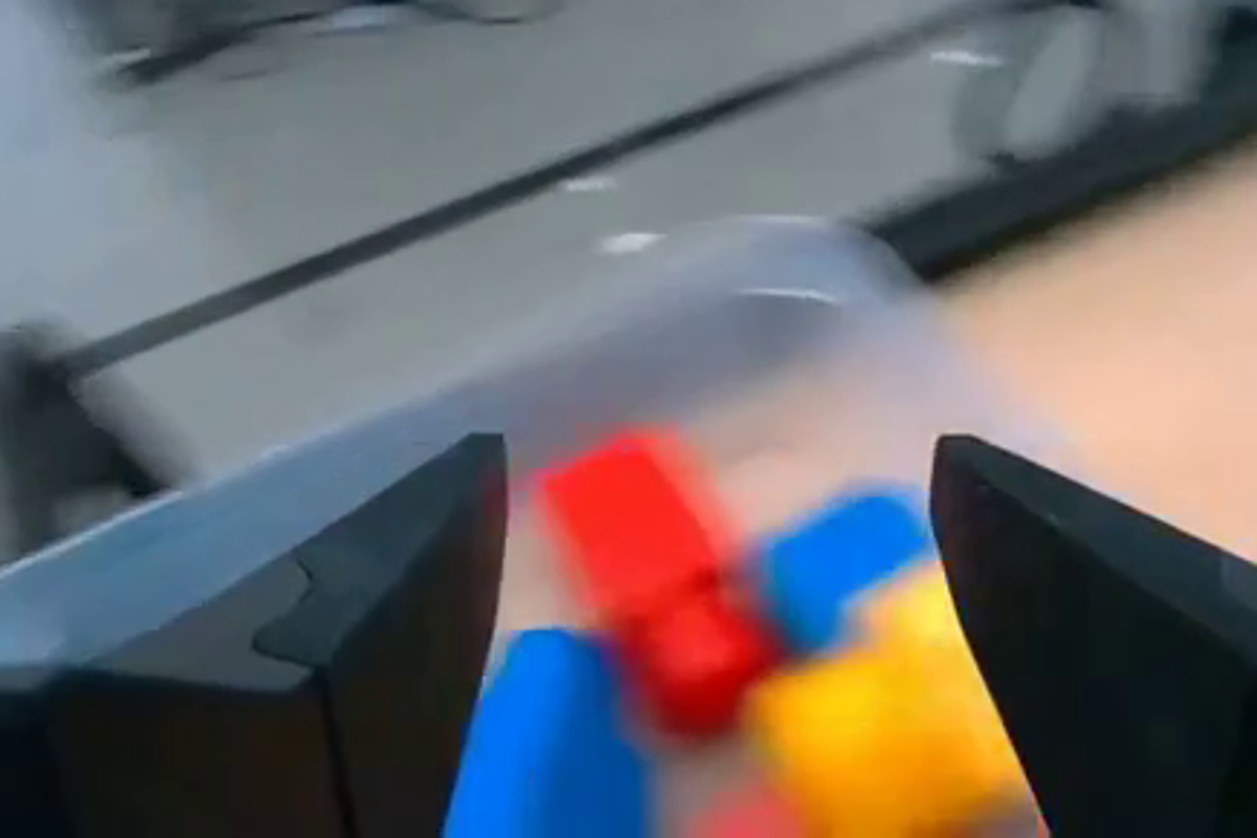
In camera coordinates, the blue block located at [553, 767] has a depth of 14.6 cm.
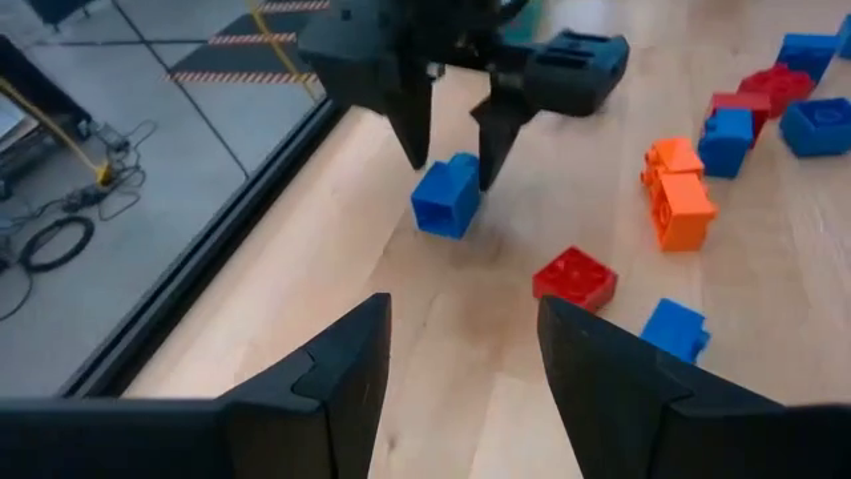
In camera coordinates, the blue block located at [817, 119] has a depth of 27.2 cm.
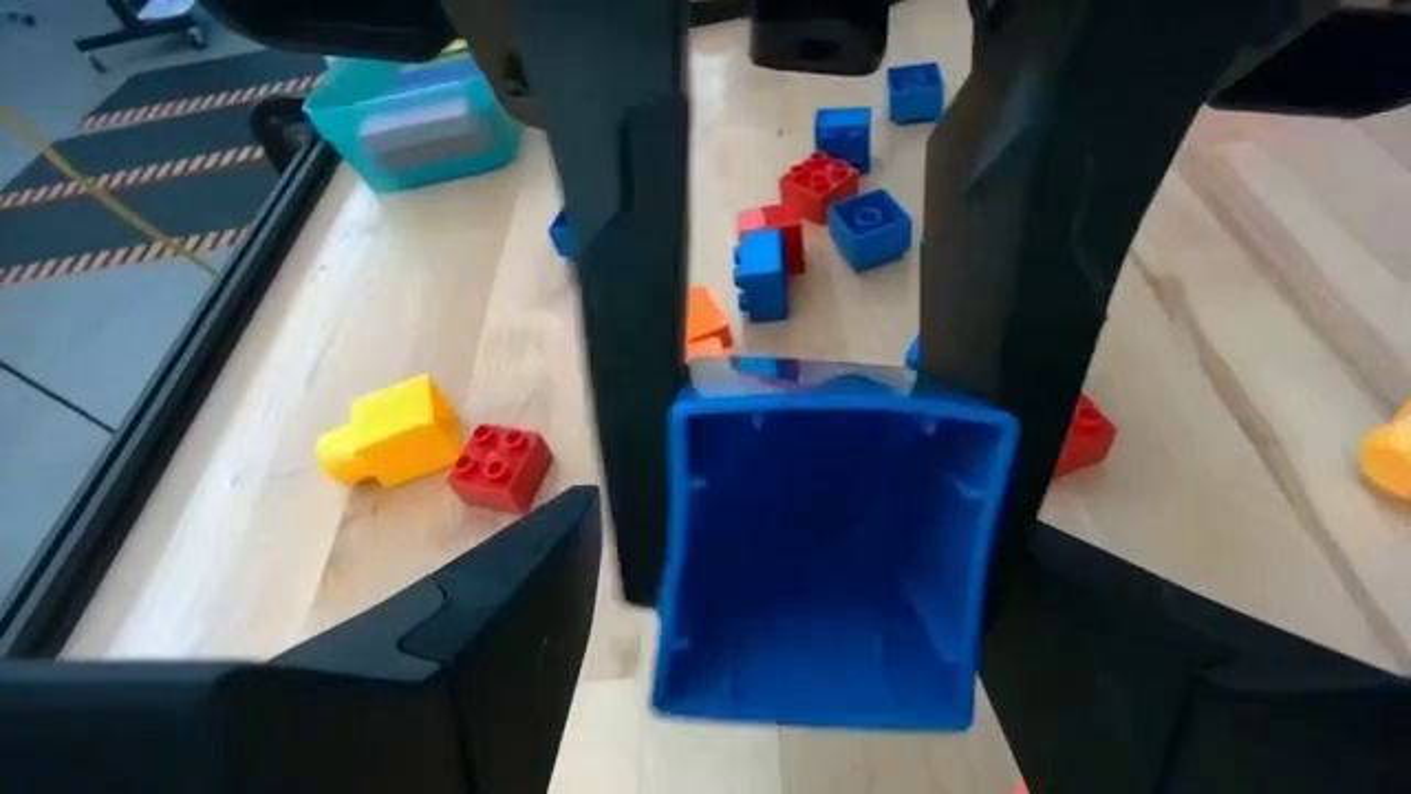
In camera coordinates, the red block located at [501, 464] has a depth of 29.7 cm.
